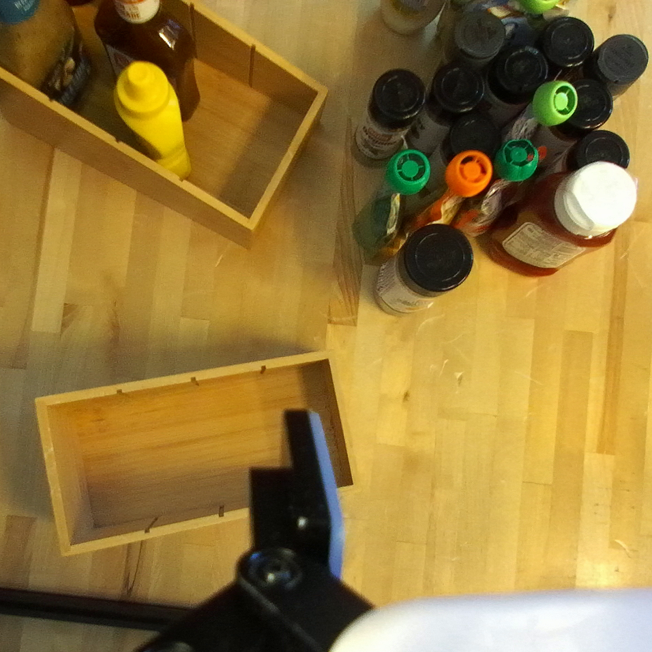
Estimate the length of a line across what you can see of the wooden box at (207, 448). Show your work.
Physical span ≈ 26.4 cm
Edge pixels: (47, 477), (342, 425)
Apparent span = √((342 − 47)² + (477 − 425)²) = 300 px
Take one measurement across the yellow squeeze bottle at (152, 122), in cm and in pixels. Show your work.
Physical span ≈ 4.1 cm
Edge pixels: (135, 132), (179, 108)
Apparent span = √((179 − 135)² + (132 − 108)²) = 50 px
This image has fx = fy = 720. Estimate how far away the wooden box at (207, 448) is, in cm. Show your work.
Depth = focal length × physical span / apparent span = 720 × 26.4 / 300 = 63.4 cm
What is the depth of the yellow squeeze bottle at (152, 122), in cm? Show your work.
Depth = focal length × physical span / apparent span = 720 × 4.1 / 50 = 59.0 cm
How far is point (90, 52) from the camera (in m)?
0.657
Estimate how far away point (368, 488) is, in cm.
67.4
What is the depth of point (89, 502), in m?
0.658
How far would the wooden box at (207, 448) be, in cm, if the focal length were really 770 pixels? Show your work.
Depth = focal length × physical span / apparent span = 770 × 26.4 / 300 = 67.8 cm
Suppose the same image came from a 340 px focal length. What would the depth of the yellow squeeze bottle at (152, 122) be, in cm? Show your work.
Depth = focal length × physical span / apparent span = 340 × 4.1 / 50 = 27.9 cm
